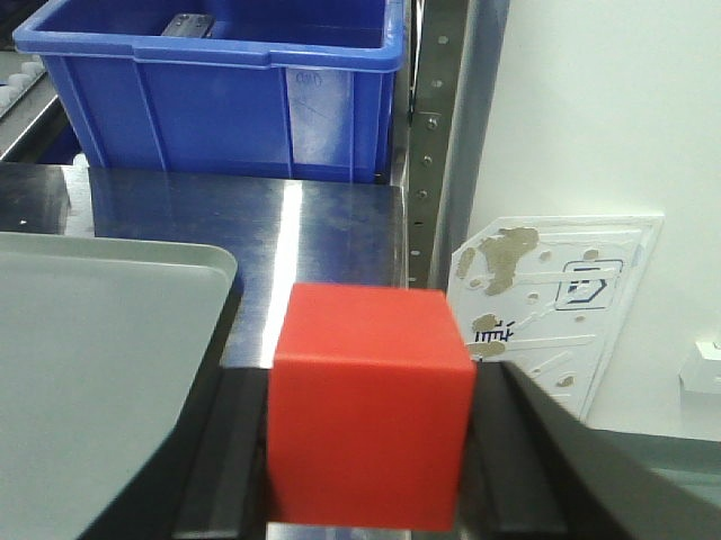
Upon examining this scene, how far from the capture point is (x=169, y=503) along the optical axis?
74 mm

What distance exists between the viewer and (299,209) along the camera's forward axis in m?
0.539

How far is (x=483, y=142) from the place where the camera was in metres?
0.787

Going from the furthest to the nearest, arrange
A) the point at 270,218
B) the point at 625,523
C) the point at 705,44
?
the point at 705,44
the point at 270,218
the point at 625,523

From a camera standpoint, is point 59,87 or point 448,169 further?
point 448,169

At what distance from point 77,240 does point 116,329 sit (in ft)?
0.327

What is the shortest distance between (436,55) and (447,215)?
32.5cm

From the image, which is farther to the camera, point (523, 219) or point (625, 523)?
point (523, 219)

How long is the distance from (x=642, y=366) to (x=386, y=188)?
2.301ft

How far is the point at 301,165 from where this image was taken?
590 millimetres

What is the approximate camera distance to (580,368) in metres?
1.005

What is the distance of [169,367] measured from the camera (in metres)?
0.376

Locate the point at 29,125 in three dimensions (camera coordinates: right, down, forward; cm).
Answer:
(-38.4, -14.6, 65.9)

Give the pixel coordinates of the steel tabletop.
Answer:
[283, 225]

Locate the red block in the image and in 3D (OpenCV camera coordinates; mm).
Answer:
(371, 406), at (2, 25, 91)

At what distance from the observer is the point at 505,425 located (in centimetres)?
9.5

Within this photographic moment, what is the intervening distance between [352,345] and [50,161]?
0.709m

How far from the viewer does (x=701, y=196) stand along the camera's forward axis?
0.809 metres

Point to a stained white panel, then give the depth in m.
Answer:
[552, 293], 0.905 m

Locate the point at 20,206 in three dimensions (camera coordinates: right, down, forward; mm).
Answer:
(-317, -42, 530)
